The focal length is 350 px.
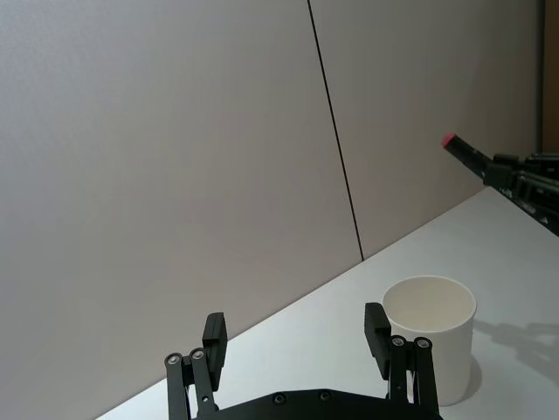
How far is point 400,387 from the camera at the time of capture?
14.0 cm

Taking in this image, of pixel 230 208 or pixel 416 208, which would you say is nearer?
pixel 230 208

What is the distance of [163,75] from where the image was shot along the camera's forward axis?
1.376ft

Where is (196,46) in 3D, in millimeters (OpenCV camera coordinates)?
(-106, -199, 432)

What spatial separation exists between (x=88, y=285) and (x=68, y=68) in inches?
9.96

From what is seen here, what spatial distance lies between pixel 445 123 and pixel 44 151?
662 millimetres

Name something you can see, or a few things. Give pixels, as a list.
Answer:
- pen holder (430, 336)

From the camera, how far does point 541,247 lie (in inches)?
21.56

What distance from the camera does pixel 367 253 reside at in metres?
0.642

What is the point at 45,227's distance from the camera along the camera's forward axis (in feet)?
1.273

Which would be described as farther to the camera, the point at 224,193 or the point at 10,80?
the point at 224,193

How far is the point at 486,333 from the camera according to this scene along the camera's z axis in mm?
415

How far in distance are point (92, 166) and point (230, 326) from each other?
0.987 ft

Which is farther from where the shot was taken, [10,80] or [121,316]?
[121,316]

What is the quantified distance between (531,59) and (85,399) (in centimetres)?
103.4

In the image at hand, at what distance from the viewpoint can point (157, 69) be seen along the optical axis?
0.415 metres

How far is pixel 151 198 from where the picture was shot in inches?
17.31

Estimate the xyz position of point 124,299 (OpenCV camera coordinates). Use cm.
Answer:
(-20.4, 12.3, 44.6)
